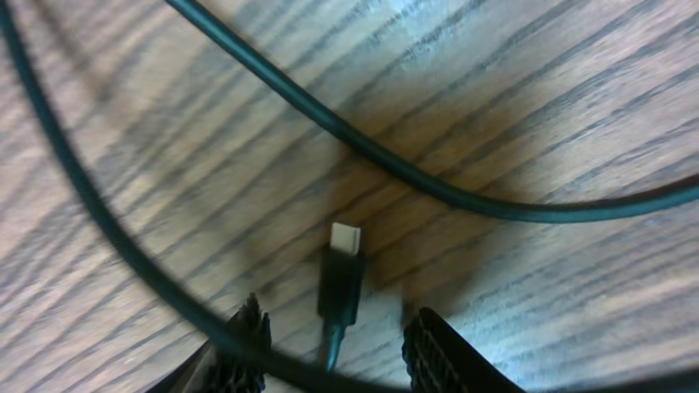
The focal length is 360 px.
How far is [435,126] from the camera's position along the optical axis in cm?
8.9

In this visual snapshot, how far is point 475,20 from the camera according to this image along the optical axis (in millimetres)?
82

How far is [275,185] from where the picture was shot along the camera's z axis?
98 millimetres

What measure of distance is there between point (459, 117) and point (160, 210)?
3.49 inches

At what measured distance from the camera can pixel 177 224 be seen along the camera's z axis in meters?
0.106

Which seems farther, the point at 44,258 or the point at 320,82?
the point at 44,258

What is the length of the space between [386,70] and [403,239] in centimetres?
4.4

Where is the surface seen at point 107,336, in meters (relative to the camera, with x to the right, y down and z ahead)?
(-0.081, 0.048, 0.119)

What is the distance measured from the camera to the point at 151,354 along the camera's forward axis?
11.8cm

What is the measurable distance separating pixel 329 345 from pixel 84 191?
88 mm

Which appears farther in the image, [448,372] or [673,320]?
[673,320]

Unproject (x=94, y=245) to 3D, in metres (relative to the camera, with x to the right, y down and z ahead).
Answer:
(-0.080, 0.016, 0.111)

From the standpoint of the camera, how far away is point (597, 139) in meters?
0.085

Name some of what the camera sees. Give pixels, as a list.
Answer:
- black cable (381, 164)

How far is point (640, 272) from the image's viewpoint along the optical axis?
9.0 centimetres

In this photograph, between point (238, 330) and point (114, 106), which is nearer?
point (238, 330)

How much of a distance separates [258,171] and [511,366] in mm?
91

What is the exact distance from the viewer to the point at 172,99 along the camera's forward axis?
0.097m
